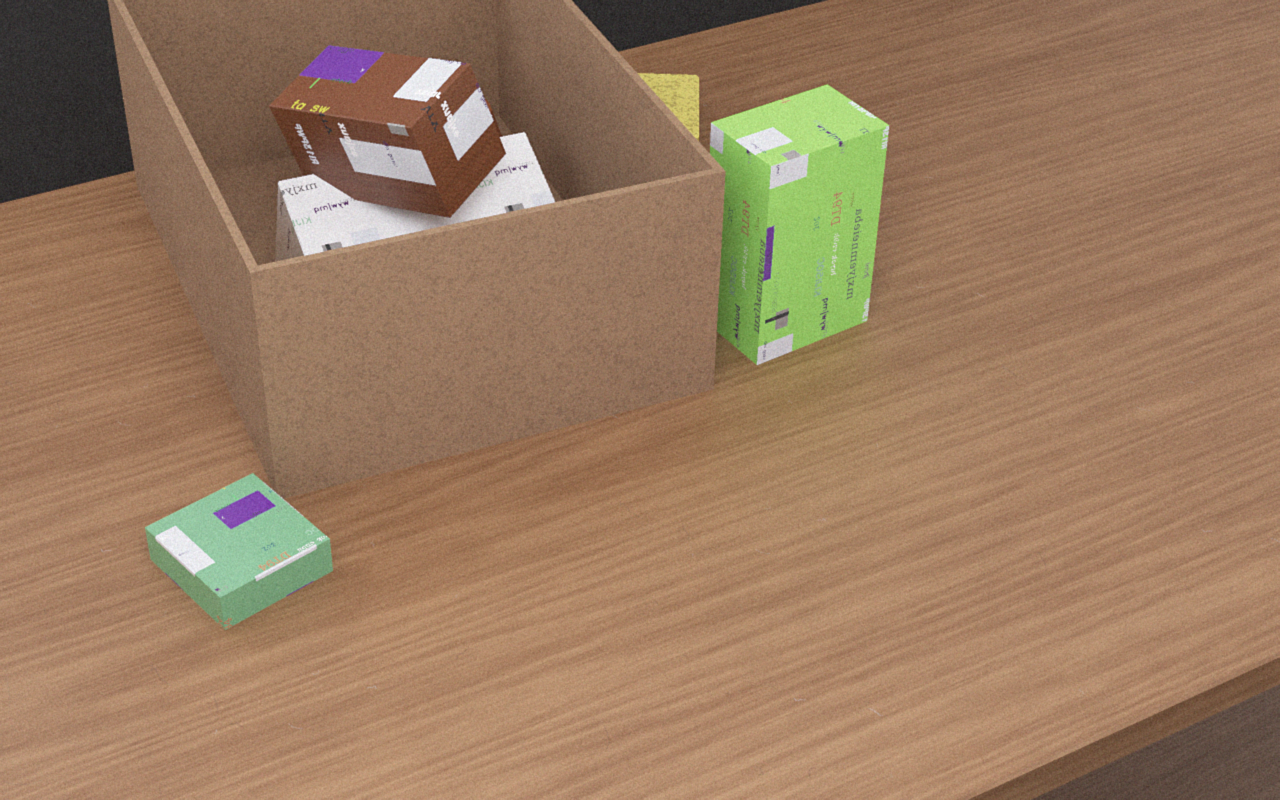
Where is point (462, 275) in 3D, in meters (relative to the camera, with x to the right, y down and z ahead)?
(-0.107, -0.075, 1.176)

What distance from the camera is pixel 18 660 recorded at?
1103mm

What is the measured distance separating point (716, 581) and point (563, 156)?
0.434m

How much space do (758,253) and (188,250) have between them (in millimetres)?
385

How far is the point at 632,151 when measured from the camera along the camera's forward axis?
52.60 inches

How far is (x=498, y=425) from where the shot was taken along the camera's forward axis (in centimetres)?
125.6

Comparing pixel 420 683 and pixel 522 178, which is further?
pixel 522 178

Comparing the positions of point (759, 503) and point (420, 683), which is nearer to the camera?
point (420, 683)

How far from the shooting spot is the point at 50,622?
112.8 cm

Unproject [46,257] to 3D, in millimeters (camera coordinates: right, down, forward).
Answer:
(-432, -104, 1425)

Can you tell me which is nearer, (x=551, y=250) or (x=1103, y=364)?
(x=551, y=250)

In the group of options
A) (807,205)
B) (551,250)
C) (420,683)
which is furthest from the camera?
(807,205)

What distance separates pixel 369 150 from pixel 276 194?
271 mm

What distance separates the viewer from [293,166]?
152.7 centimetres

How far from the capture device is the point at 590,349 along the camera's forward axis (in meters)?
1.251

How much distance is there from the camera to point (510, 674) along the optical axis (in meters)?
1.103

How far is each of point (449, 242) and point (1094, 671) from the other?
448 mm

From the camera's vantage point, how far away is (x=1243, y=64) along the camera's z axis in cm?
170.0

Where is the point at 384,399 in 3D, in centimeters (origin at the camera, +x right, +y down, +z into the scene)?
(-15.7, 0.0, 120.6)

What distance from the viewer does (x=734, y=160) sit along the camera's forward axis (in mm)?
1275

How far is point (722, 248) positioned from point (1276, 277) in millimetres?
427

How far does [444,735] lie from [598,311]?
304 millimetres

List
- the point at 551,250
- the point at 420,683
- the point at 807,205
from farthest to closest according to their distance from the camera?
the point at 807,205
the point at 551,250
the point at 420,683
